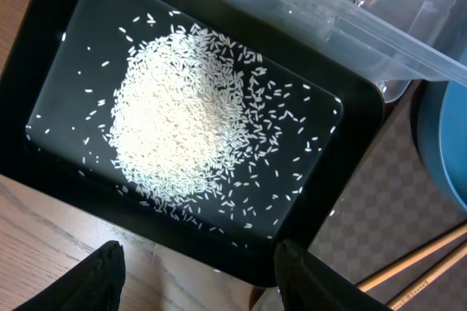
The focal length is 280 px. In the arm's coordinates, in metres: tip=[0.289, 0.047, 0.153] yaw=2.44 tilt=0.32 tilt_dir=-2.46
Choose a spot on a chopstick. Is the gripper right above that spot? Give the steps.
Chopstick: pixel (451, 234)
Spot straight below the gripper: (185, 168)
Error right in the picture ~ 0.266 m
Error up in the picture ~ -0.067 m
Picture right, in the arm's axes = (cos(yaw), sin(yaw)) = (cos(2.44), sin(2.44)) = (-0.764, 0.645)
Picture up, in the arm's axes = (-sin(yaw), cos(yaw)) = (-0.645, -0.764)
Move = error right * picture right + error up * picture up = 0.266 * (-0.764, 0.645) + (-0.067) * (-0.645, -0.764) = (-0.160, 0.223) m
New position = tip + move = (0.289, 0.047) + (-0.160, 0.223) = (0.129, 0.270) m
Length of the move = sqrt((-0.160)**2 + 0.223**2) = 0.274 m
Lined up (within 0.02 m)? 0.274 >= 0.02, so no
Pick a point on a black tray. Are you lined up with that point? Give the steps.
Black tray: pixel (38, 160)
Spot straight below the gripper: (185, 168)
Error right in the picture ~ -0.131 m
Error up in the picture ~ 0.007 m
Picture right, in the arm's axes = (cos(yaw), sin(yaw)) = (cos(2.44), sin(2.44)) = (-0.764, 0.645)
Picture up, in the arm's axes = (-sin(yaw), cos(yaw)) = (-0.645, -0.764)
Move = error right * picture right + error up * picture up = -0.131 * (-0.764, 0.645) + 0.007 * (-0.645, -0.764) = (0.096, -0.090) m
New position = tip + move = (0.289, 0.047) + (0.096, -0.090) = (0.385, -0.043) m
Length of the move = sqrt(0.096**2 + (-0.090)**2) = 0.132 m
Lined up (within 0.02 m)? 0.132 >= 0.02, so no
